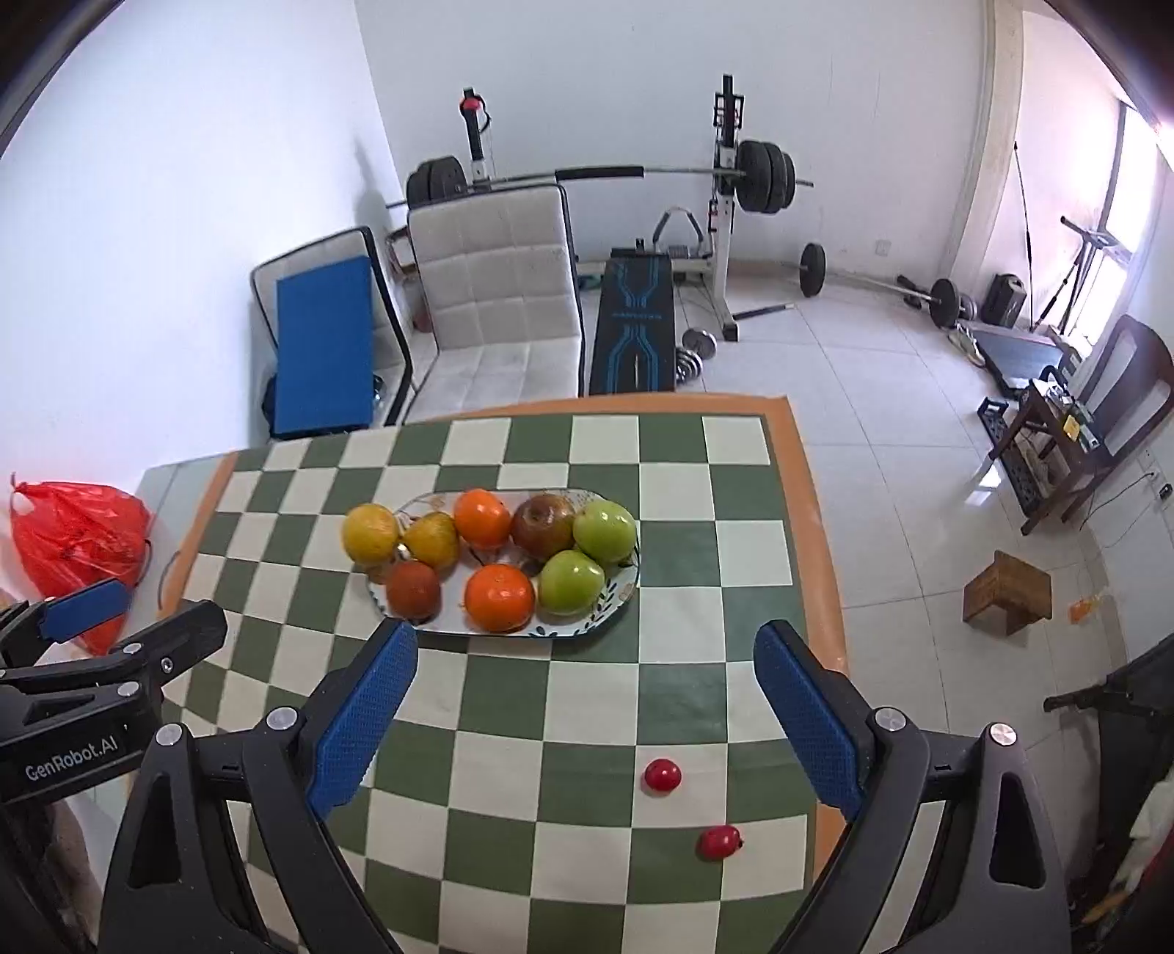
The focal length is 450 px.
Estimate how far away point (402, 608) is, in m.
0.380
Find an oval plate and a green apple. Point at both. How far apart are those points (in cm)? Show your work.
Oval plate: pixel (450, 621), depth ~ 40.5 cm
Green apple: pixel (572, 577), depth ~ 37.8 cm
Difference across the image ~ 12.7 cm
Depth difference = 40.5 - 37.8 = 2.7 cm
Straight-line distance = sqrt(difference across the image**2 + depth difference**2) = sqrt(12.7**2 + 2.7**2) = 13.0 cm
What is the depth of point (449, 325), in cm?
111.4
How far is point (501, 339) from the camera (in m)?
1.143
